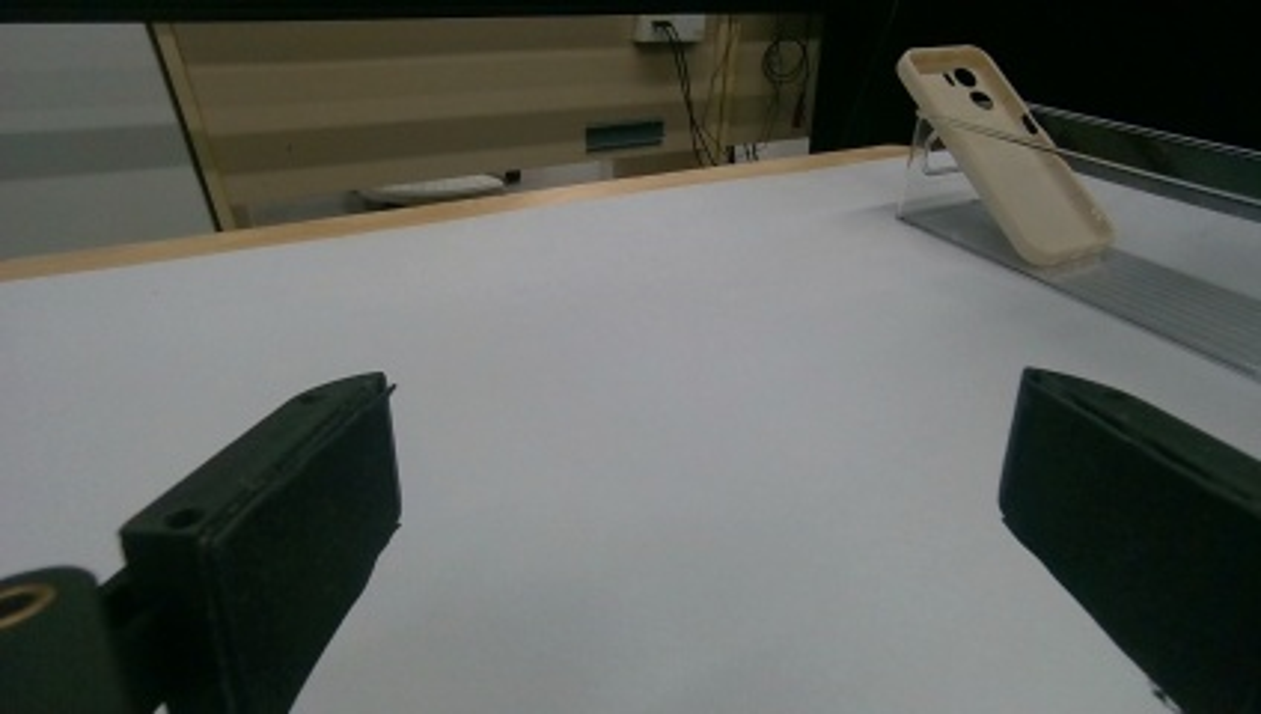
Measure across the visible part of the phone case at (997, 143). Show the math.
Physical size ≈ 17.0 cm
Edges: (929, 48), (1079, 258)
Size in the image = √((1079 - 929)² + (258 - 48)²) = 258 px
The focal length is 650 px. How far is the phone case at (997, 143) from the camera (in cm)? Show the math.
Distance = focal length · physical size / size in the image = 650 · 17.0 / 258 = 42.8 cm
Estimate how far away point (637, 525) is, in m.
0.205
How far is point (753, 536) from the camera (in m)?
0.202
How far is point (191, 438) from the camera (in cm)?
23.4
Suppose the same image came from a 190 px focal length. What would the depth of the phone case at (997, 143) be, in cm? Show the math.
Distance = focal length · physical size / size in the image = 190 · 17.0 / 258 = 12.5 cm
